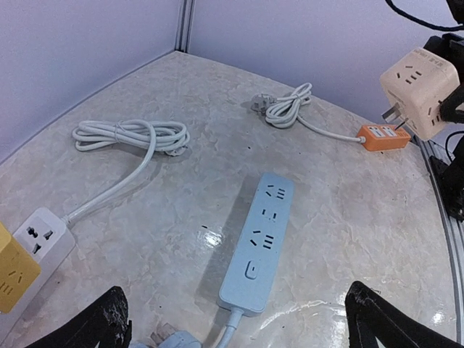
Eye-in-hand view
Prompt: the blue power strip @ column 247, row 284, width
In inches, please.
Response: 1.7

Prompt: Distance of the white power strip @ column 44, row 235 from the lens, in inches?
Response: 7.8

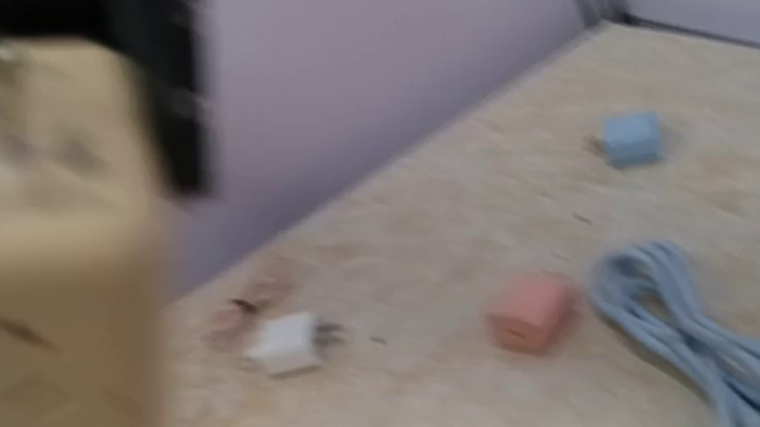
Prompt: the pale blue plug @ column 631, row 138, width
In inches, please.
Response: 1.9

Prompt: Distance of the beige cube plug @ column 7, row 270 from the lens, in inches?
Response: 4.0

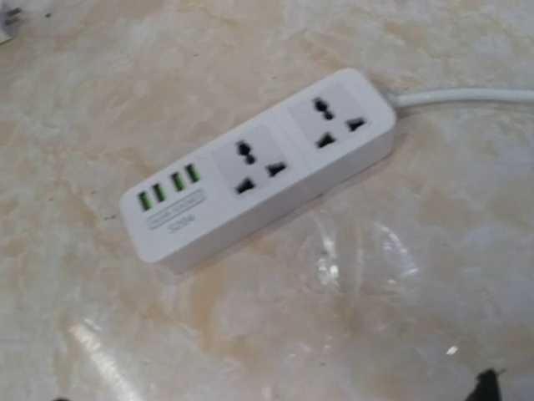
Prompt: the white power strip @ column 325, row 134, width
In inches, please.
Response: 2.2

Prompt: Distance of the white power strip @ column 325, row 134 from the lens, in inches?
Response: 8.9

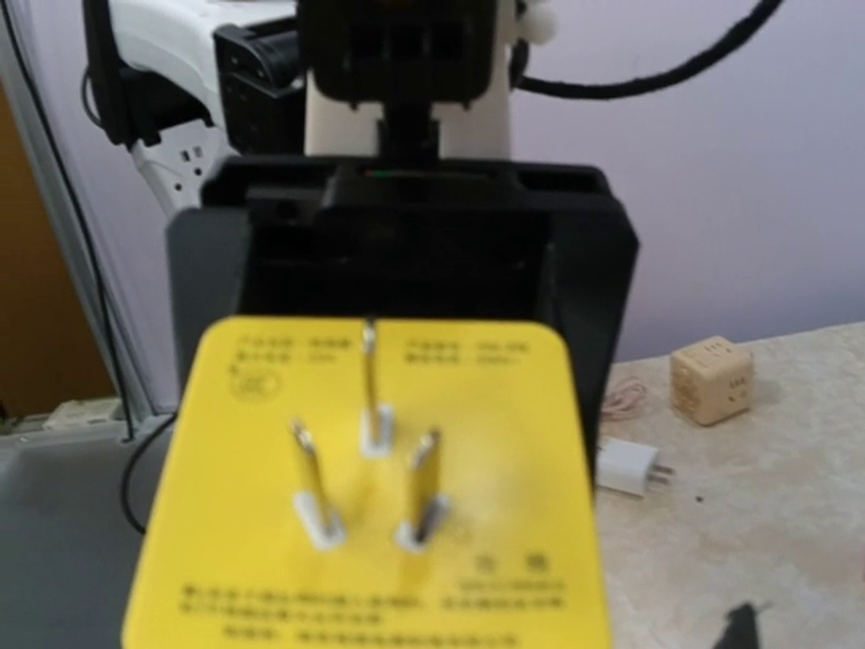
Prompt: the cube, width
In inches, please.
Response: 2.9

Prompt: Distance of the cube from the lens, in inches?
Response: 22.5

